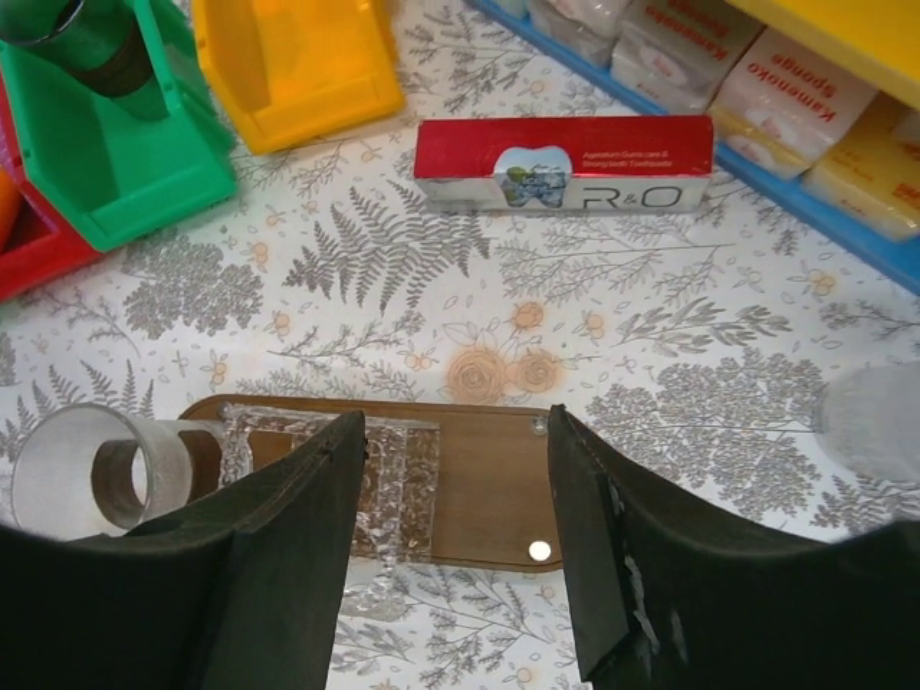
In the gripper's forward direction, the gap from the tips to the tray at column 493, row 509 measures 2.7 inches.
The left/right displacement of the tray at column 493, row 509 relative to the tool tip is 0.9 inches to the right.
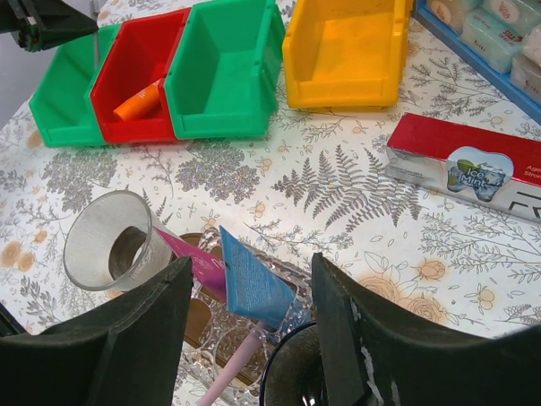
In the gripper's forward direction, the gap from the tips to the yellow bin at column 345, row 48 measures 14.7 inches.
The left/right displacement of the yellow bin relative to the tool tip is 4.5 inches to the right.
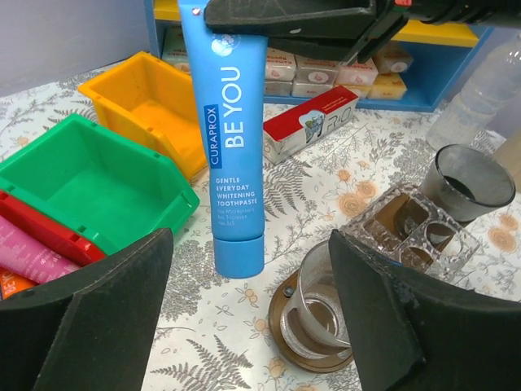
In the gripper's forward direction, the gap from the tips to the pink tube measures 2.6 inches.
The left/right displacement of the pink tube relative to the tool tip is 8.5 inches to the left.
